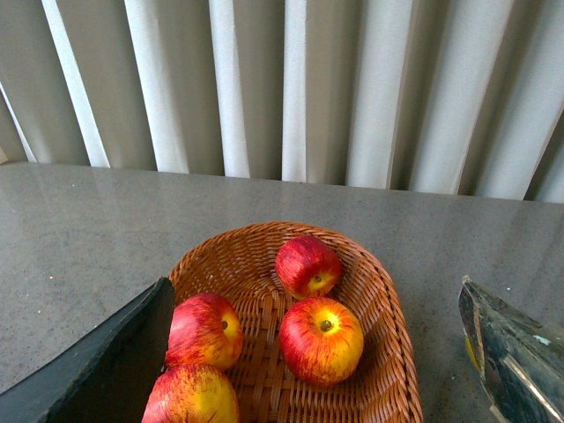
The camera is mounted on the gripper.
How far is the fingertip position from the wicker basket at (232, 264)?
a: 0.34m
b: 2.66m
c: 1.34m
d: 0.67m
a: 0.34m
